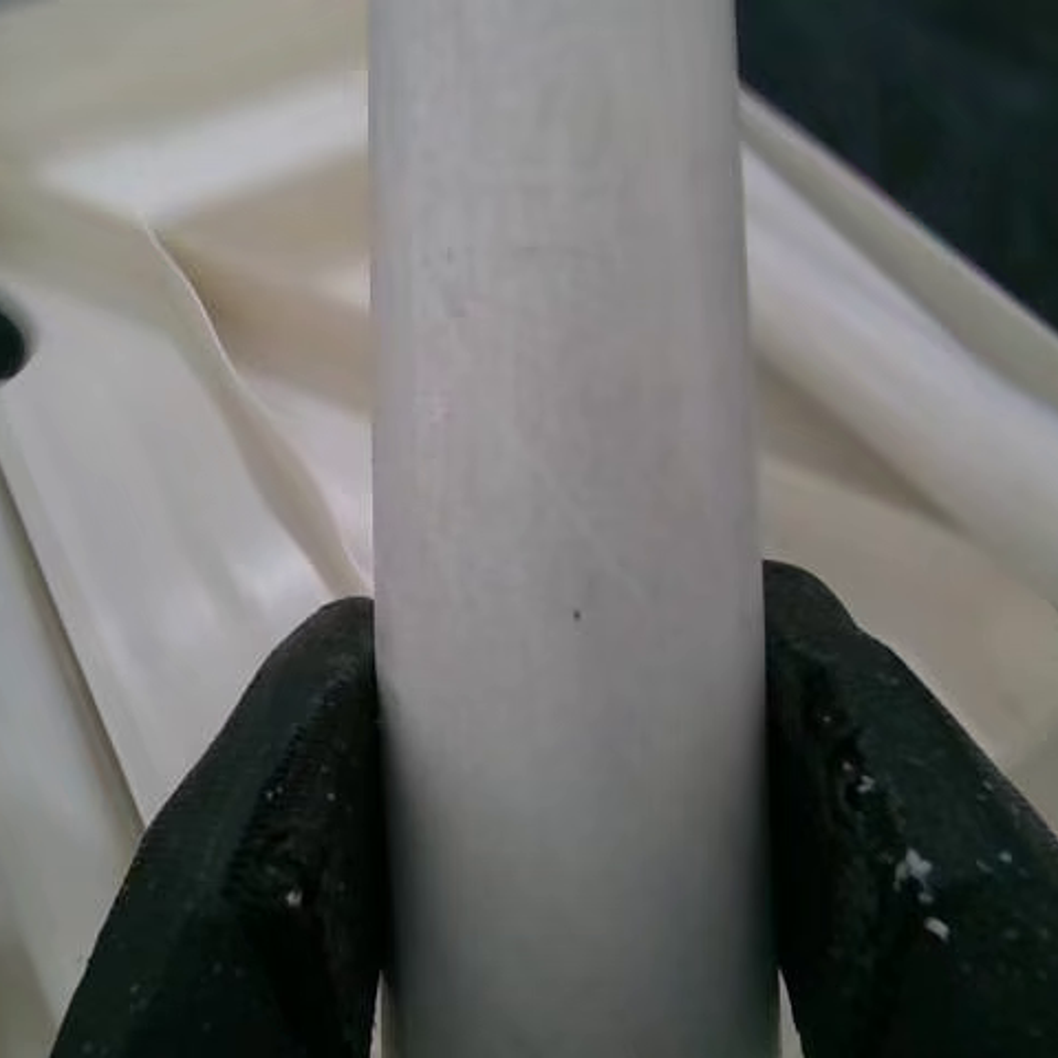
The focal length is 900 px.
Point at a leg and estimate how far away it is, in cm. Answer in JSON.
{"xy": [563, 505], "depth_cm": 6.8}
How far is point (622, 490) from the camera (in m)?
0.068
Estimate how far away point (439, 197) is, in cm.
7.2
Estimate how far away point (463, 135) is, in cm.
7.2
